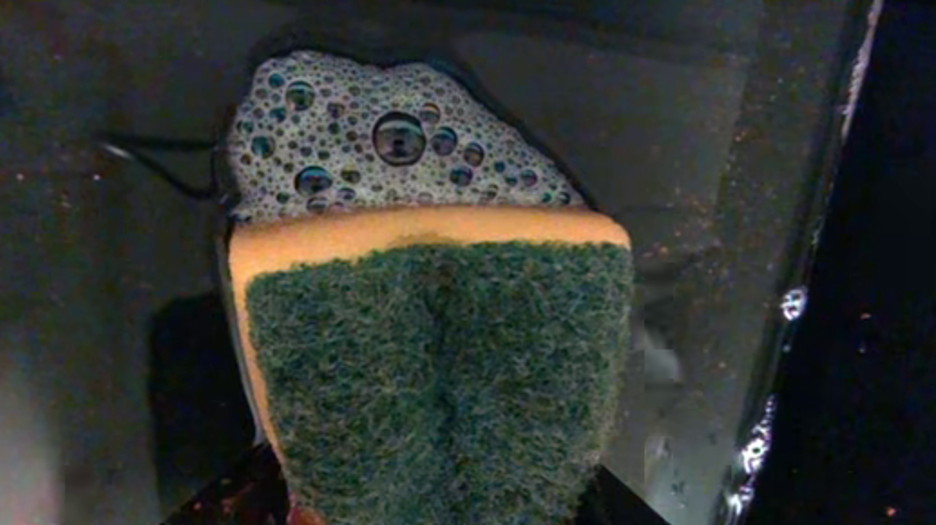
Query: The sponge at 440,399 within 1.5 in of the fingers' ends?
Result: yes
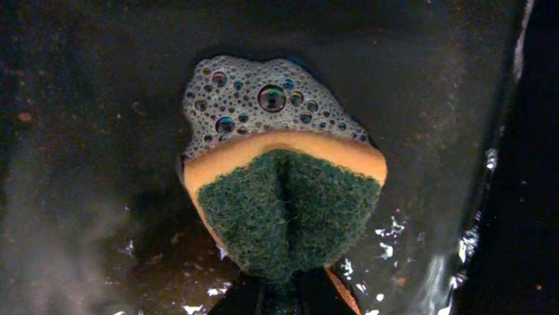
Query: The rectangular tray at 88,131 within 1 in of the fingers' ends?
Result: no
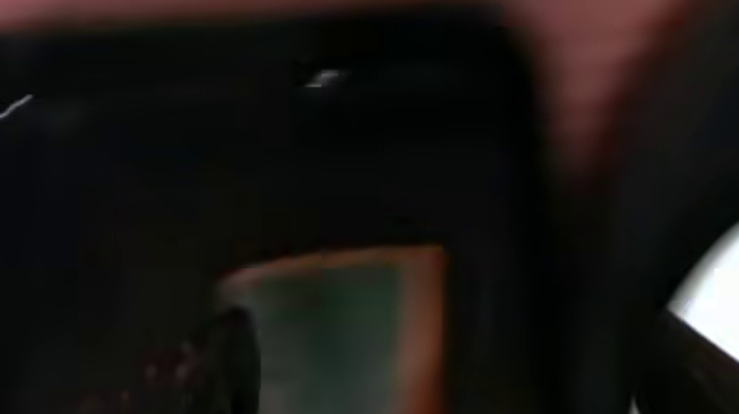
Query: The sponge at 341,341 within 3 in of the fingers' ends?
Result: no
